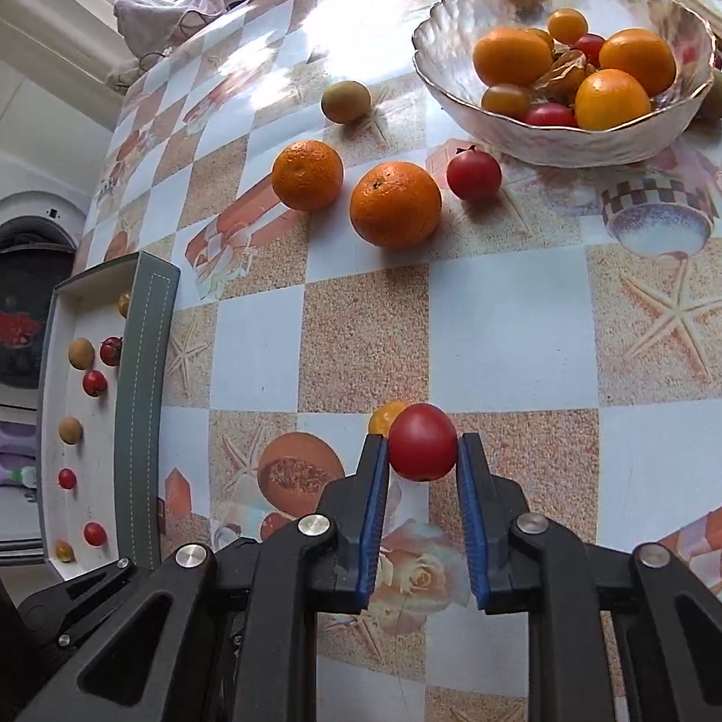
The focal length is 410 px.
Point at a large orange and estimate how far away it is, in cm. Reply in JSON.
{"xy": [395, 205], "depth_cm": 15.0}
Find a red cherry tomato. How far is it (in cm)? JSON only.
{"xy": [471, 175], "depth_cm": 15.3}
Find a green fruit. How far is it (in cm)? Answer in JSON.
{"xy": [347, 100], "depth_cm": 19.0}
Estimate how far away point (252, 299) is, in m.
0.209
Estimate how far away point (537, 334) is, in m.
0.150
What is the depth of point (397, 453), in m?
0.116
